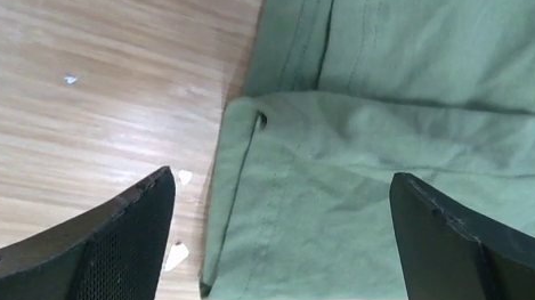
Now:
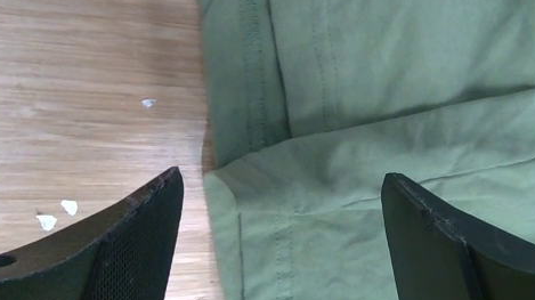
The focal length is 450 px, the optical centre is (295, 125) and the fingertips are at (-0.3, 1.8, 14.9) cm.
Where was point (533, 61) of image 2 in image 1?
out of view
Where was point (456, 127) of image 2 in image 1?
[460, 129]
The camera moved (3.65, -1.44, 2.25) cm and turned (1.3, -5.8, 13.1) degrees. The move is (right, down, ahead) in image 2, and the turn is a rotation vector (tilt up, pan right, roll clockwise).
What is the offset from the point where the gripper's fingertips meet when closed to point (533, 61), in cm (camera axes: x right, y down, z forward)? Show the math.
Match in image 1: out of view, so can't triangulate
Depth ≈ 20.3 cm
Right of the camera ≈ 10.9 cm
Down from the camera ≈ -3.0 cm
From the fingertips = (right, down, depth) − fingertips = (10.9, -3.0, 20.3) − (-0.3, 1.8, 14.9) = (11.2, -4.8, 5.4) cm
If I closed now, would that point be between the fingertips? no
